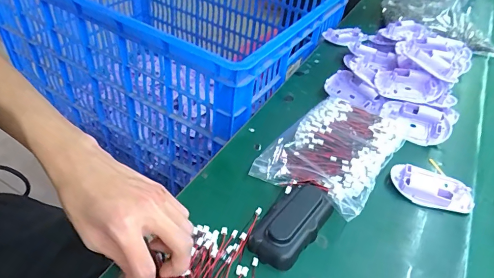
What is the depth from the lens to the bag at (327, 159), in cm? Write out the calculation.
Edges: (257, 156), (364, 206)
Real span across the line of sight: about 15.3 cm
Span in the image = sqrt((364 - 257)^2 + (206 - 156)^2) = 118 px
Focal length: about 360 px
Depth = focal length * real span / span in the image = 360 * 15.3 / 118 = 46.7 cm
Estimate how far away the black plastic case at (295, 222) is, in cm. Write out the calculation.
Edges: (321, 189), (260, 261)
Real span across the line of sight: about 10.0 cm
Span in the image = sqrt((321 - 260)^2 + (261 - 189)^2) = 94 px
Depth = focal length * real span / span in the image = 360 * 10.0 / 94 = 38.3 cm
